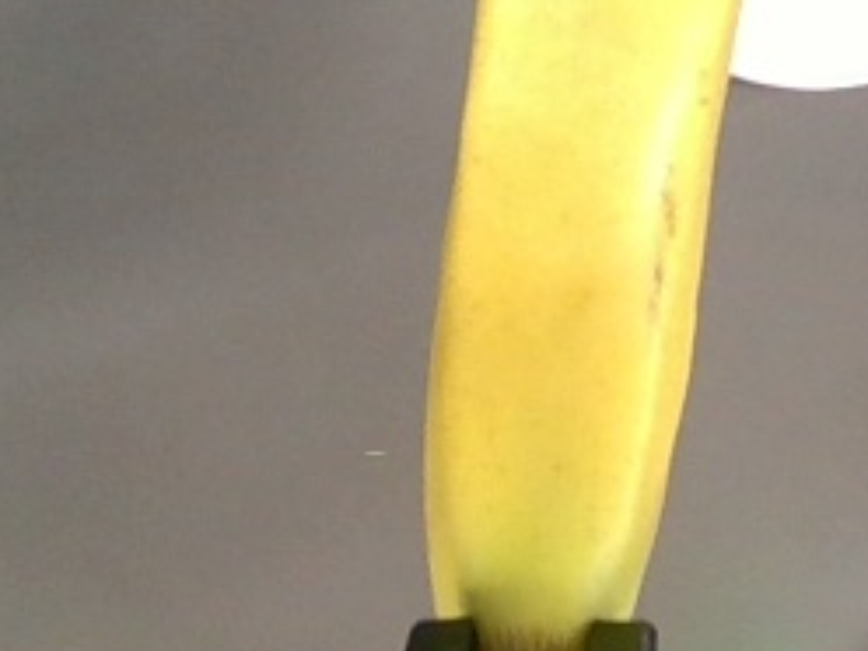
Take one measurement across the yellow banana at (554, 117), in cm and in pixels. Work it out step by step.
True size ≈ 2.9 cm
Endpoints: (467, 107), (717, 137)
Size in the image = √((717 − 467)² + (137 − 107)²) = 252 px
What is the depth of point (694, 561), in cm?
62.9
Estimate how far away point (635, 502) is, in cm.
15.8
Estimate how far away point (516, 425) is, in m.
0.16
